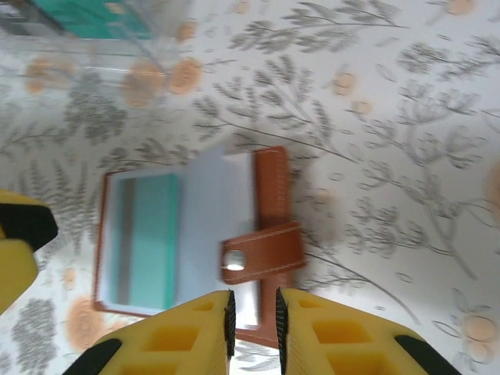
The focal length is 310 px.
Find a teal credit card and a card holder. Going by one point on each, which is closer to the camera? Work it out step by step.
Teal credit card: at (146, 203), depth ≈ 20.8 cm
Card holder: at (271, 251), depth ≈ 14.2 cm
Compare the depths: 14.2 < 20.8
Closer: card holder
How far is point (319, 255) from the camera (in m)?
0.168
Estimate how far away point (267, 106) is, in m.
0.196
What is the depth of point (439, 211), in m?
0.148
